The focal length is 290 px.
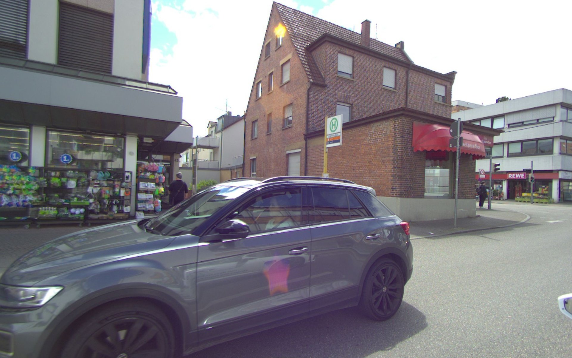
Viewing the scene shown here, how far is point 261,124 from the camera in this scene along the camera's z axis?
74.5 feet

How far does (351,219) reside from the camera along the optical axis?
317 centimetres

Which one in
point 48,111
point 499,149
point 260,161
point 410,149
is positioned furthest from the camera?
point 499,149

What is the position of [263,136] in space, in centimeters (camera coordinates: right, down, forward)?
(-192, -329, 2247)

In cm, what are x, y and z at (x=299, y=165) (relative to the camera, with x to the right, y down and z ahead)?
(66, -92, 1761)

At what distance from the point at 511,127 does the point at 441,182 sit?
1177 inches

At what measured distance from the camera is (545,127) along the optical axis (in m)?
33.7

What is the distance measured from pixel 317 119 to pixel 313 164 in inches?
110

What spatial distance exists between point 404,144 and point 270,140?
456 inches

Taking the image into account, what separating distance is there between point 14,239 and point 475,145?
14.8 metres

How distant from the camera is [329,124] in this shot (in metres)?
9.11

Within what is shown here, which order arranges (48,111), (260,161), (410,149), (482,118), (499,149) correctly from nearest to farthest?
1. (48,111)
2. (410,149)
3. (260,161)
4. (499,149)
5. (482,118)

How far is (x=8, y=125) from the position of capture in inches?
338

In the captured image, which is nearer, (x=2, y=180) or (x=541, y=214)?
(x=2, y=180)

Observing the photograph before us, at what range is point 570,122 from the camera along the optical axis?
3389 centimetres

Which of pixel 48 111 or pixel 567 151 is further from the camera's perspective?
pixel 567 151

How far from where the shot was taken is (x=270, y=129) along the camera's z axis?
69.6 feet

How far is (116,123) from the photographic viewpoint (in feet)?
26.3

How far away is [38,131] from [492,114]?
4747 cm

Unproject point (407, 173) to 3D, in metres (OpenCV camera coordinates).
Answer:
(4.69, -0.30, 11.49)

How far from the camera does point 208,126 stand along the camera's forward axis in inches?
1737

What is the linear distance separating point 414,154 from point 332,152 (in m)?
4.15

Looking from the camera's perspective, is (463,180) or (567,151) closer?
(463,180)
